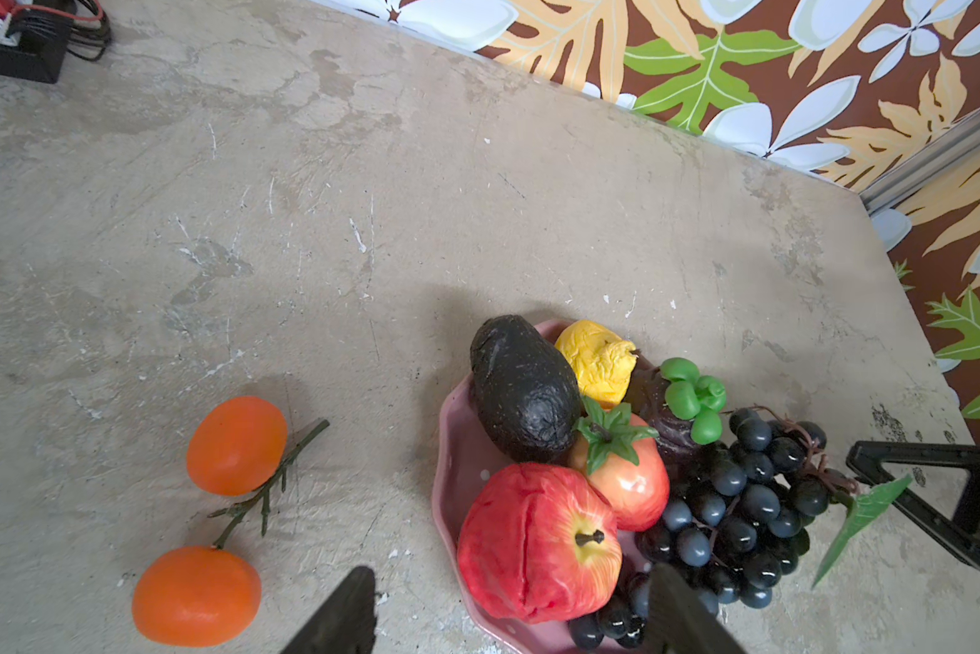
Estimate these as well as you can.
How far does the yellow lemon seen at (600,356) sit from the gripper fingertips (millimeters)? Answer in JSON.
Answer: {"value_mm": 170}
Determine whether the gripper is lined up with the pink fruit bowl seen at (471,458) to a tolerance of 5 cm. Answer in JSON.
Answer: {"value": false}
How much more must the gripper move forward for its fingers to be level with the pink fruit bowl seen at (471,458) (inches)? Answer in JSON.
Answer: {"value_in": 5.3}
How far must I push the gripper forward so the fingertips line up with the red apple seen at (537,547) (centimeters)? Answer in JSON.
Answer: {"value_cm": 6.0}
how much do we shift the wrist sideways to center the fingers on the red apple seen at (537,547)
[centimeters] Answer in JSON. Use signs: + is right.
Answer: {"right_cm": 1.2}
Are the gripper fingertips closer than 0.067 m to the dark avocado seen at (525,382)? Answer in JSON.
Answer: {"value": false}
